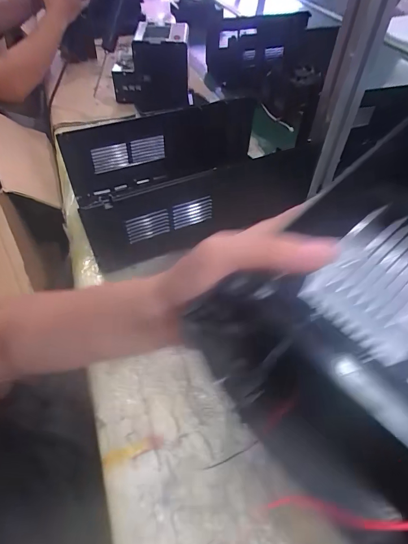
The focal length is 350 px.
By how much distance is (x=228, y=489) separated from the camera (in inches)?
13.29

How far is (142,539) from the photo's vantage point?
31.1 cm

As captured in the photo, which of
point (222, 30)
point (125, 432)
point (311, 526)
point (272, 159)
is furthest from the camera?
point (222, 30)

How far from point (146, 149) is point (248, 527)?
21.08 inches

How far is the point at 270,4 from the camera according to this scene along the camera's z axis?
2029 millimetres

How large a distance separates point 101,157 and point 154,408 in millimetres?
414

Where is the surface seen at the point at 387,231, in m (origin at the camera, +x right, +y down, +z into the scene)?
(0.111, -0.024, 0.208)

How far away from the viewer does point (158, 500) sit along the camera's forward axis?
1.085 ft

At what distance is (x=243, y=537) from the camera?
0.313 meters

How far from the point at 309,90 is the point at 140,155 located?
53.4cm

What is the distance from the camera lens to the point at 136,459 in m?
0.353

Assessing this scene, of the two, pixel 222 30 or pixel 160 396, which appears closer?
pixel 160 396

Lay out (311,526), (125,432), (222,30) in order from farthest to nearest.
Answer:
1. (222,30)
2. (125,432)
3. (311,526)

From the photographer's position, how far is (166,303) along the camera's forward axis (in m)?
0.219

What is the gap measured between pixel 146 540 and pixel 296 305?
10.34 inches

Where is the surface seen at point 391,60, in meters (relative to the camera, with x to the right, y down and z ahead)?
(0.619, -0.699, 1.143)

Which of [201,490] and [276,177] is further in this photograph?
[276,177]

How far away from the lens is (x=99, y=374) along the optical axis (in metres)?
0.412

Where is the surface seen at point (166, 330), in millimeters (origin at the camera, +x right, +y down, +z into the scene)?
(-26, 41, 243)

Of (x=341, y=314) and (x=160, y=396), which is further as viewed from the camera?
(x=160, y=396)

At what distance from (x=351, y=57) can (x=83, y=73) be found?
0.825 metres

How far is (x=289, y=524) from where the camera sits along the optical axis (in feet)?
1.043

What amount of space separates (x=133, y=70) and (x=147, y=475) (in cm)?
83.5
